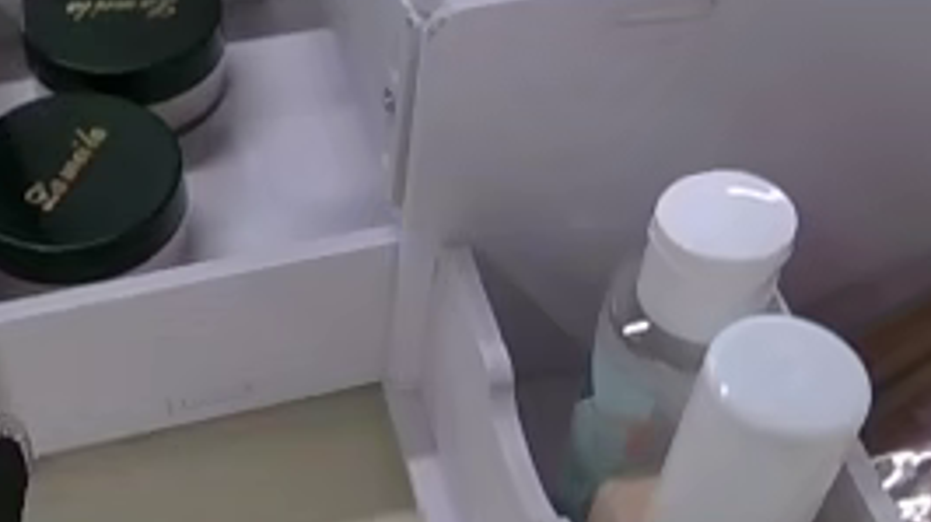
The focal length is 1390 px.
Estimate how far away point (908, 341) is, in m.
0.32
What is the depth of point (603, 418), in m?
0.25
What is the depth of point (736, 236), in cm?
21.8
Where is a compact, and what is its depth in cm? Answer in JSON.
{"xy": [120, 19], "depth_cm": 35.5}
